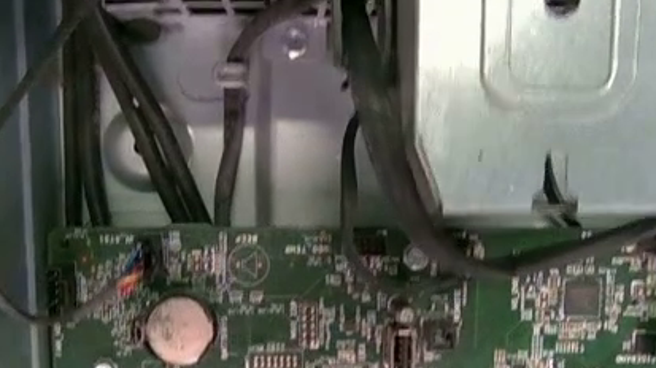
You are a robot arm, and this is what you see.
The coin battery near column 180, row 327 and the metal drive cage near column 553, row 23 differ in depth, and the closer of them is the metal drive cage.
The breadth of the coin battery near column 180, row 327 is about 20 mm.
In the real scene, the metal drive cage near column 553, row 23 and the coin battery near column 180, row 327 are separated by 128 mm, point to point.
